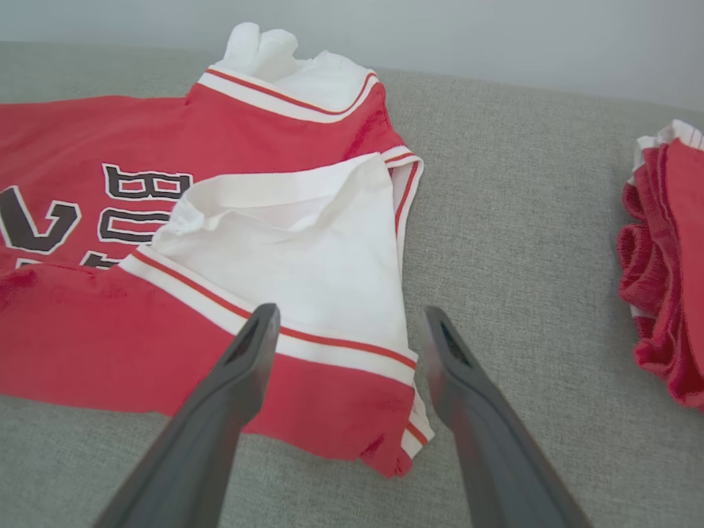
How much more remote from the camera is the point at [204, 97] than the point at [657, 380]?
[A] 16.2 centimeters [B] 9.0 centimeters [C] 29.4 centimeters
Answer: B
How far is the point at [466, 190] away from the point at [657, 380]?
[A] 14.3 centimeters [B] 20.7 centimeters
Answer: A
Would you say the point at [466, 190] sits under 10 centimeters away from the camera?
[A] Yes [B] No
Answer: B
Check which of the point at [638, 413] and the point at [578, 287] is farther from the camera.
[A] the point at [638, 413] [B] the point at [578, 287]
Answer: B
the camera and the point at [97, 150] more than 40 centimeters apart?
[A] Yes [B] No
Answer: B
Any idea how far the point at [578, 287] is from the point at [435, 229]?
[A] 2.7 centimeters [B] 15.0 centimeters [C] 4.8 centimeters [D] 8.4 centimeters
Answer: D
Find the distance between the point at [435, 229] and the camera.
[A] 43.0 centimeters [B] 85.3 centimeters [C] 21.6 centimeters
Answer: C
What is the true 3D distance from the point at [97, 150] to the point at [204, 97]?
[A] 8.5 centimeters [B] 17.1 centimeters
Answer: A
